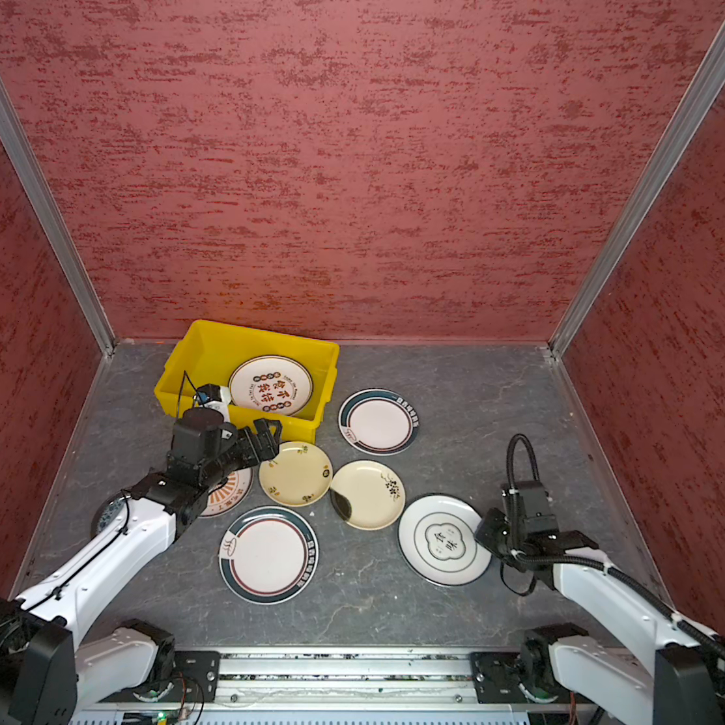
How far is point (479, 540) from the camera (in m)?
0.813
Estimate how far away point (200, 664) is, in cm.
75.6
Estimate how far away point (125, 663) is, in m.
0.587
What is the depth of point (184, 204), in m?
0.981
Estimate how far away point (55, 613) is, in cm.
42.9
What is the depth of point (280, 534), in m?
0.905
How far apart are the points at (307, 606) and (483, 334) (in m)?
0.832
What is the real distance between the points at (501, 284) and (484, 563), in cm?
65.2
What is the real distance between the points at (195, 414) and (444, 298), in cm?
75.7
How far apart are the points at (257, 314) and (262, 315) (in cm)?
1.2
